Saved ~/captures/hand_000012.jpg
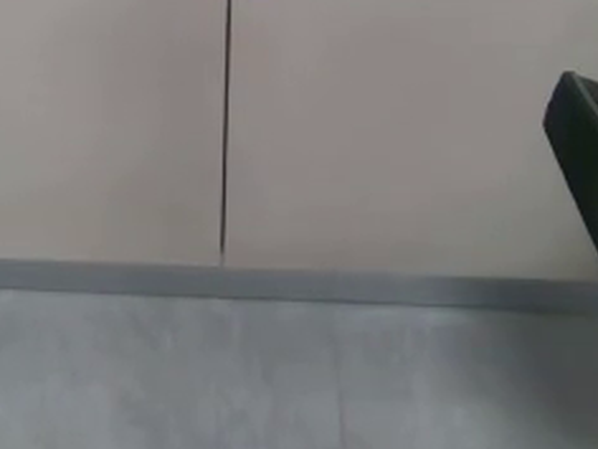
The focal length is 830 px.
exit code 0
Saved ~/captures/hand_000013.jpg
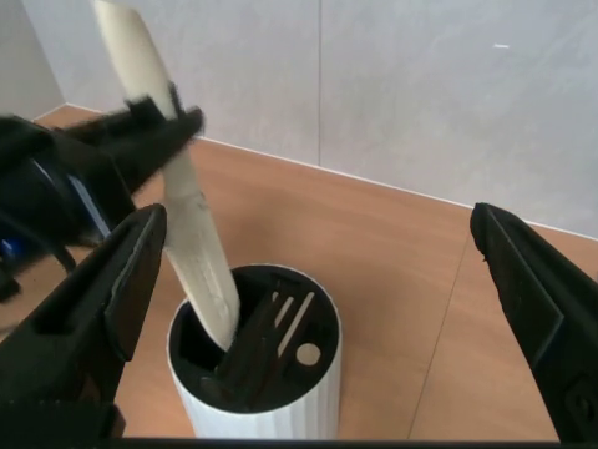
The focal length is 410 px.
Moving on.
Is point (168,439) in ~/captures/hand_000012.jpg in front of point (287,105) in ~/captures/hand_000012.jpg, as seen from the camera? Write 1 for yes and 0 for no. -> 0
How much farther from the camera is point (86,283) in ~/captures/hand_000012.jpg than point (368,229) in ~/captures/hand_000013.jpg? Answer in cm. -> 21.5 cm.
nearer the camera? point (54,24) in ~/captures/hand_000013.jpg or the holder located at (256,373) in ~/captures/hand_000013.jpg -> The holder located at (256,373) in ~/captures/hand_000013.jpg.
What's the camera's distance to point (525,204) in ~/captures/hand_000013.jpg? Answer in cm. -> 69.6 cm.
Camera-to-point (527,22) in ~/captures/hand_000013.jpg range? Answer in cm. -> 54.2 cm.
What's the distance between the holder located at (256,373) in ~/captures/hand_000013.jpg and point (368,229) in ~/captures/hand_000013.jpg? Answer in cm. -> 47.0 cm.
